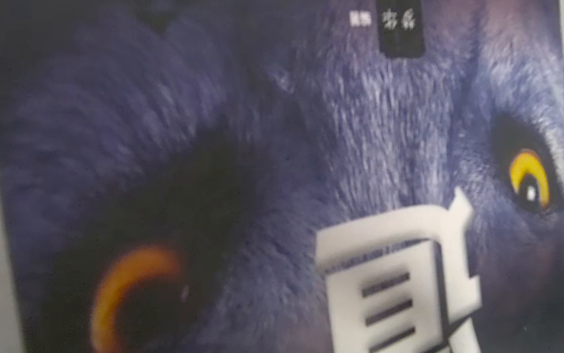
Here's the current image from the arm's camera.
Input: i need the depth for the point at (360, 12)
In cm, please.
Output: Around 9.1 cm
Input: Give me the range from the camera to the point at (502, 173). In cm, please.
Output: Around 11.4 cm
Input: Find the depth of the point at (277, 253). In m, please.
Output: Around 0.083 m
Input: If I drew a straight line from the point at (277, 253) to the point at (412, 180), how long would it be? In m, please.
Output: Around 0.037 m
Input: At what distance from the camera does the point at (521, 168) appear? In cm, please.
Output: Around 11.8 cm
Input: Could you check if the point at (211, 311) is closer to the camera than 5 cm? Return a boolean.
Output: False
